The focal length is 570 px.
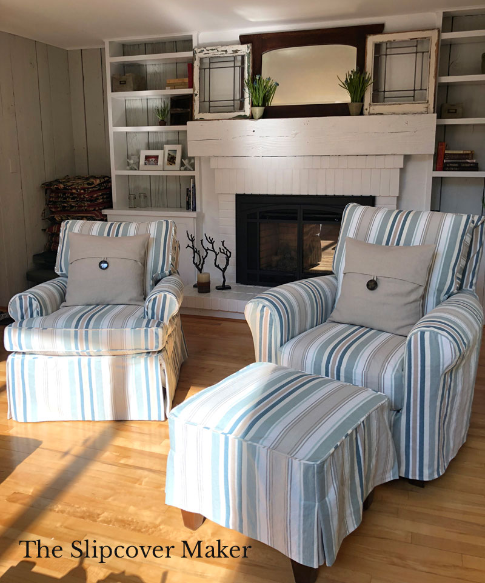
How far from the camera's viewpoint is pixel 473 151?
4074 mm

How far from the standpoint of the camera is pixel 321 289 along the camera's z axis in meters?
2.69

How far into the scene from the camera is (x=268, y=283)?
4.63 meters

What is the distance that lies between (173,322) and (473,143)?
2.71 meters

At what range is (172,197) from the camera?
5113 millimetres

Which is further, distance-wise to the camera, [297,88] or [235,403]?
[297,88]

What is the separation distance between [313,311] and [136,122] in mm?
3181

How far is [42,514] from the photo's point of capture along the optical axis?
199 centimetres

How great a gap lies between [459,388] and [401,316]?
387 millimetres

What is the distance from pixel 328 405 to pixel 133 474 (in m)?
0.88

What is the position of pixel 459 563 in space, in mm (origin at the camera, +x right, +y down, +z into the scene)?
(661, 827, 1731)

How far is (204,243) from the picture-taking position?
4770 millimetres

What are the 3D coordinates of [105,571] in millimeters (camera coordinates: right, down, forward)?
(-414, 845, 1714)

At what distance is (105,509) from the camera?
2006 millimetres

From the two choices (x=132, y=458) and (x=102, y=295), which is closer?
(x=132, y=458)

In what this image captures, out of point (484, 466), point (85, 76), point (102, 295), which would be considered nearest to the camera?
point (484, 466)

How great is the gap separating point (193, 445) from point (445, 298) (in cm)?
132

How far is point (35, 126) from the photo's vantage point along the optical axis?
190 inches

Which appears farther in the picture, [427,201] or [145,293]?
[427,201]

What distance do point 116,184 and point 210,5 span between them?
1803 mm

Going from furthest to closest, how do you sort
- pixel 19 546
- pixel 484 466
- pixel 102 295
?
1. pixel 102 295
2. pixel 484 466
3. pixel 19 546

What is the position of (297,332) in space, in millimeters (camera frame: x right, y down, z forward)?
(240, 179, 2490)

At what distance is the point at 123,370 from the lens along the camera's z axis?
2.62 m
